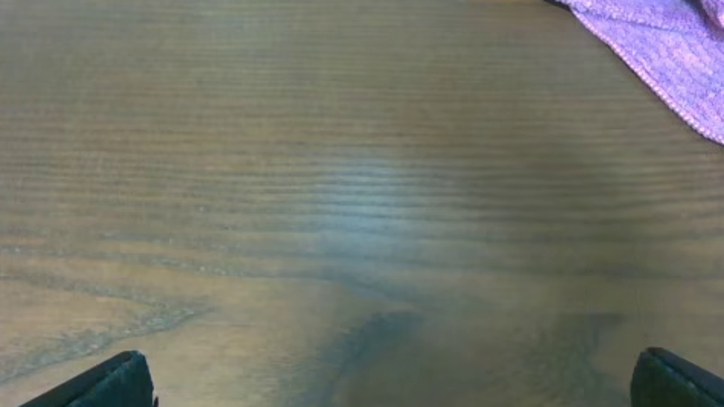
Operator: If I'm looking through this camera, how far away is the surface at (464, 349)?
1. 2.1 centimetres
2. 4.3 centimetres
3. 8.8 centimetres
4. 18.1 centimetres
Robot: 4
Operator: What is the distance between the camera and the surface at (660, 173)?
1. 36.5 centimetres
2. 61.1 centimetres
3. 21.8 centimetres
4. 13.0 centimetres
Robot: 3
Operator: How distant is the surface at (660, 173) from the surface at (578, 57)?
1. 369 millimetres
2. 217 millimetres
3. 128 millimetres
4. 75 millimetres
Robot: 4
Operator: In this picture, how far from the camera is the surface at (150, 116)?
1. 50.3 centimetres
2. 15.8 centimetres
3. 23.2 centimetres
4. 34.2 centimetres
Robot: 3
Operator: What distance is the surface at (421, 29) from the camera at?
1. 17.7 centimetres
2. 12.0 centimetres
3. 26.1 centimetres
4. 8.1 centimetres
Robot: 3
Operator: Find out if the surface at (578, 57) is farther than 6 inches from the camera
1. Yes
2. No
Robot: 1
